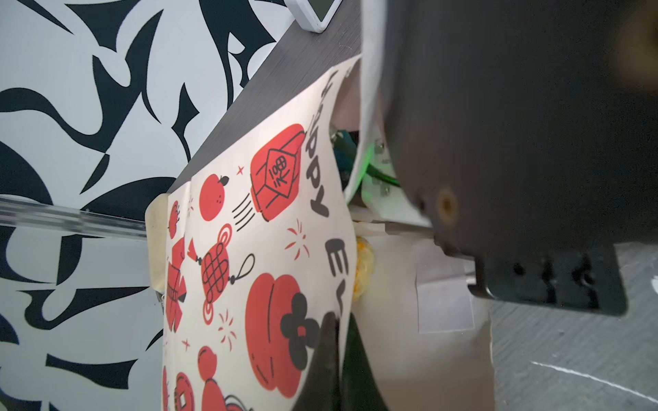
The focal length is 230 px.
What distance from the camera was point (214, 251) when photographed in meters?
0.181

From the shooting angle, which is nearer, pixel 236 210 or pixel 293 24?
pixel 236 210

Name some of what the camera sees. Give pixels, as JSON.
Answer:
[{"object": "paper bag", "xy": [271, 249]}]

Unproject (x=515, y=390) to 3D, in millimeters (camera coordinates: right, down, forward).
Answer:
(140, 143, 181)

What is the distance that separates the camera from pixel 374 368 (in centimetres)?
22.3

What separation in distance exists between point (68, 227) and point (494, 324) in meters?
0.737

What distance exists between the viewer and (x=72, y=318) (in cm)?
38.6

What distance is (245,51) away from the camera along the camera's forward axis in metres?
0.484

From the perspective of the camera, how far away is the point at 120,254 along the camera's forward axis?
20.17 inches

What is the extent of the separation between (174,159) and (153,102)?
126 millimetres

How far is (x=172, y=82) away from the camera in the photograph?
447mm

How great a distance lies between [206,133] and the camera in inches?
21.08

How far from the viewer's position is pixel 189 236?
8.37 inches

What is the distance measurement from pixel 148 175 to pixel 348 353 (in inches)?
24.87

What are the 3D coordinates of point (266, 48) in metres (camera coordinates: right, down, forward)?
(-0.156, -0.302, 0.501)

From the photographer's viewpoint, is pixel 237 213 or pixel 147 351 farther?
pixel 147 351

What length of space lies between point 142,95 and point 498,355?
0.636 metres

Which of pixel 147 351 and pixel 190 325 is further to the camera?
pixel 147 351
